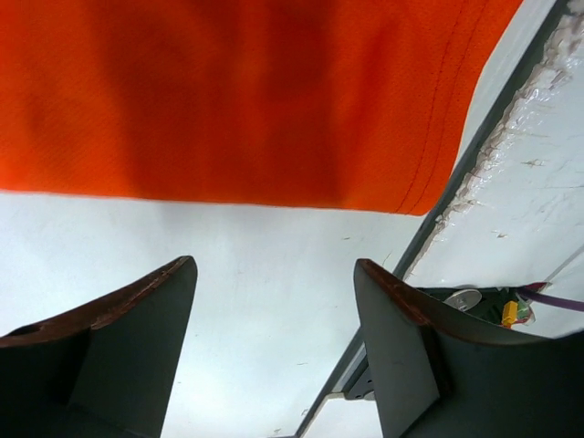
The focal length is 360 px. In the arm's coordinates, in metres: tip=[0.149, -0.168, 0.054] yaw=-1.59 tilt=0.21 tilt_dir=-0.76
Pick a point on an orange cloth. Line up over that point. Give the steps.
Orange cloth: pixel (272, 102)
Going straight down, the gripper lands at: (266, 204)
Offset right in the image ~ 0.003 m
Offset up in the image ~ 0.058 m
Image right, in the arm's axes = (cos(yaw), sin(yaw)) = (cos(-1.59), sin(-1.59)) = (-0.019, -1.000)
Image up, in the arm's axes = (-sin(yaw), cos(yaw)) = (1.000, -0.019)
Move = offset right * image right + offset up * image up = 0.003 * (-0.019, -1.000) + 0.058 * (1.000, -0.019) = (0.058, -0.004) m
New position = tip + move = (0.149, -0.168) + (0.058, -0.004) = (0.207, -0.172) m
Length of the move = sqrt(0.058**2 + (-0.004)**2) = 0.058 m
Lined up before the move (within 0.02 m)? 0.058 >= 0.02, so no
